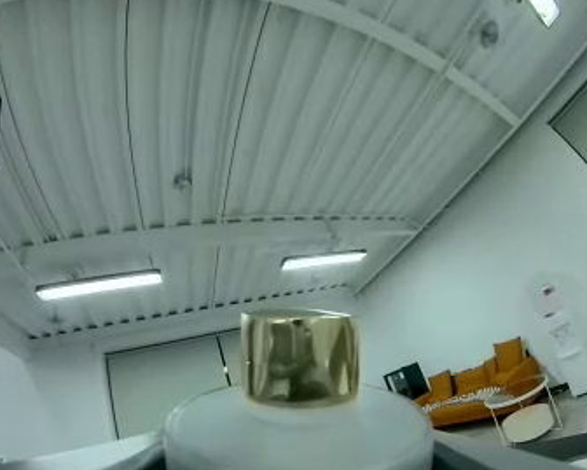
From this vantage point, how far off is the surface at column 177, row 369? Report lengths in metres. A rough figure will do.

3.4 metres.

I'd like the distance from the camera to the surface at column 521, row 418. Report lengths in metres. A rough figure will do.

1.5 metres.

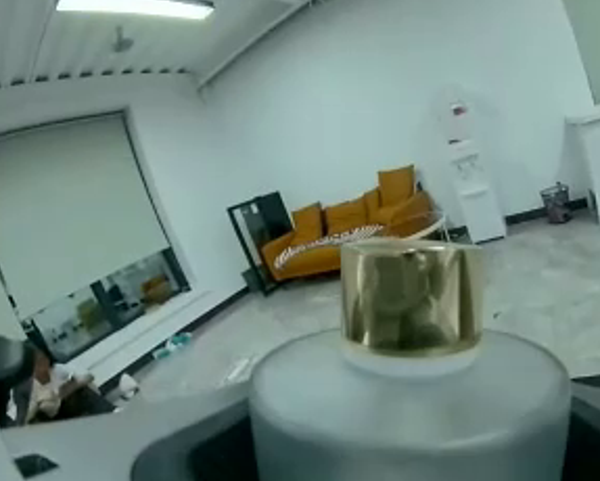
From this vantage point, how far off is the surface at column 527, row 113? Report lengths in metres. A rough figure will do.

1.9 metres.

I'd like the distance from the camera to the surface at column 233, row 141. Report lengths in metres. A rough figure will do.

4.2 metres.

